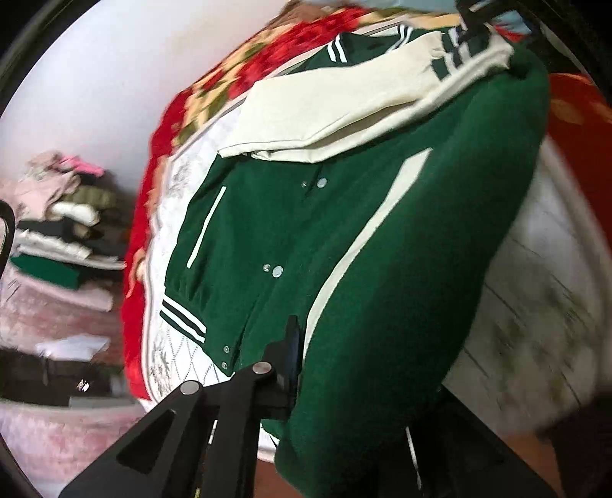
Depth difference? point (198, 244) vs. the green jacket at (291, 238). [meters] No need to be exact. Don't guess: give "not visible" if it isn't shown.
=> 0.09 m.
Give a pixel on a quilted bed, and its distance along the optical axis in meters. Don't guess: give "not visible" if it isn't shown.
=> (172, 215), 0.54 m
